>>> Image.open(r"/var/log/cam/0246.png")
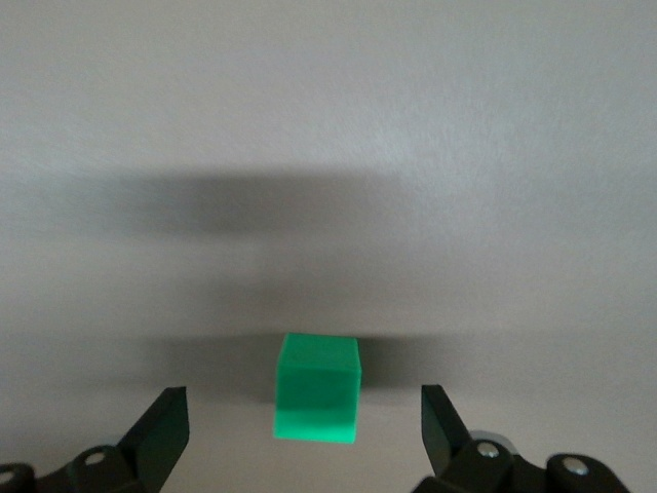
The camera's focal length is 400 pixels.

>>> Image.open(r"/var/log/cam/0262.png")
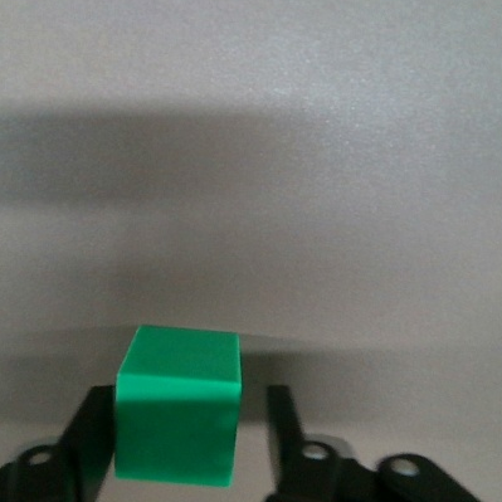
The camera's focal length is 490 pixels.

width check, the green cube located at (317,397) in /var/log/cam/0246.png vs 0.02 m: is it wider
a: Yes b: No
a
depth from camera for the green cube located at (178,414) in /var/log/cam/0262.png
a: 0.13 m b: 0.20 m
a
